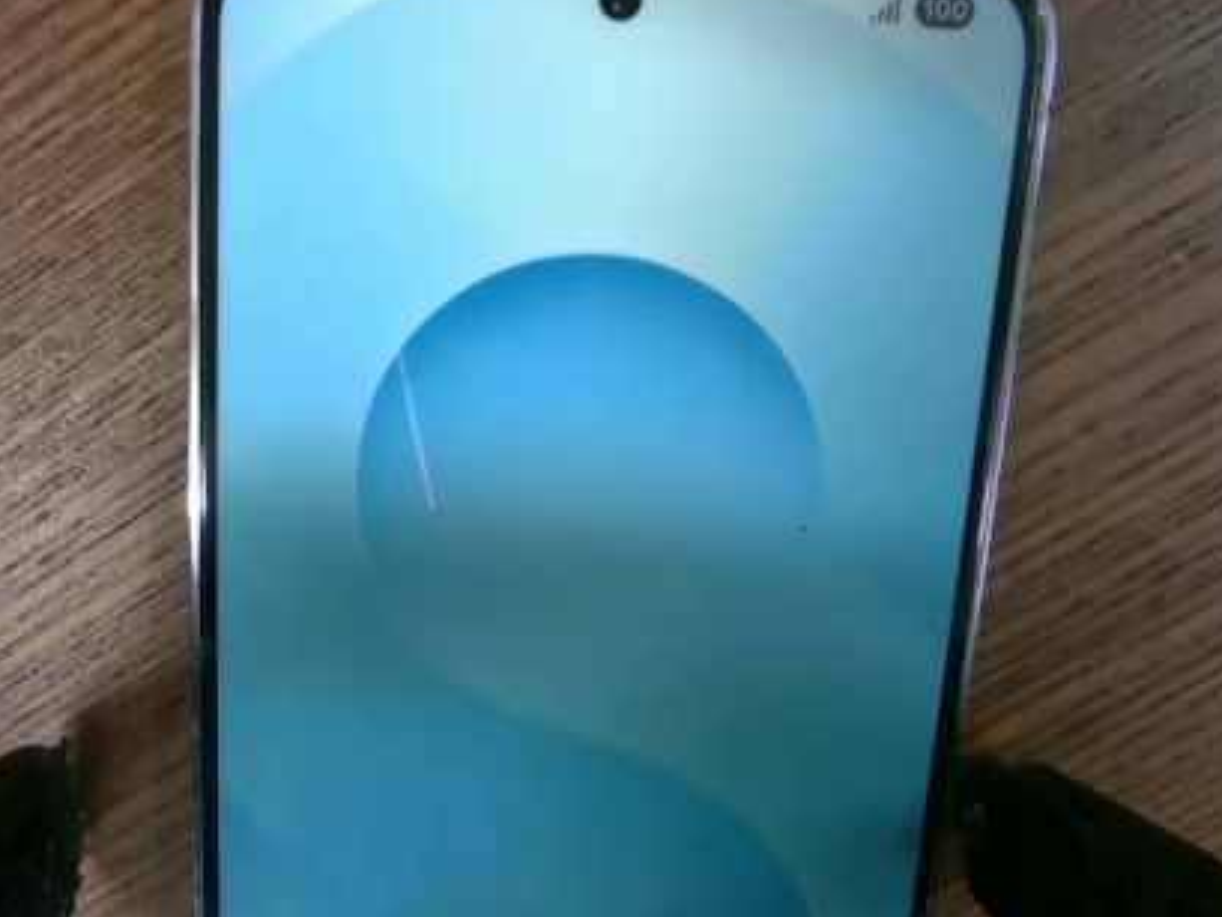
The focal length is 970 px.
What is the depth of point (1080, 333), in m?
0.091
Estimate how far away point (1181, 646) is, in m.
0.096
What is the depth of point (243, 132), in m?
0.081
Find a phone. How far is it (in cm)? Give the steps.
Position in the image: (613, 171)
Edges: (192, 456), (996, 467)
Apparent size = √((996 - 192)² + (467 - 456)²) = 804 px
Real size ≈ 7.1 cm
Distance = focal length · real size / apparent size = 970 · 7.1 / 804 = 8.6 cm
